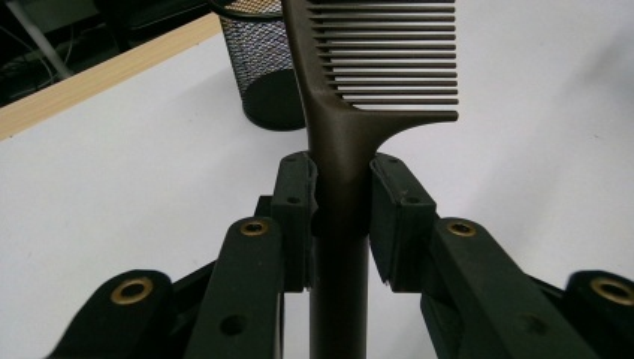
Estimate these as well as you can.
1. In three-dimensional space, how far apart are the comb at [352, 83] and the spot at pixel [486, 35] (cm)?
33.9
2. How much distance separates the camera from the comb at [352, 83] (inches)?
3.8
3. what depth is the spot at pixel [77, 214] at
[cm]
22.6
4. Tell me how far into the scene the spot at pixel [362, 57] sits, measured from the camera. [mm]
97
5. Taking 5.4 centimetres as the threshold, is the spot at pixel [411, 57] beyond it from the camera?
yes
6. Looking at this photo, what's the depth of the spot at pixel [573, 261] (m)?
0.189
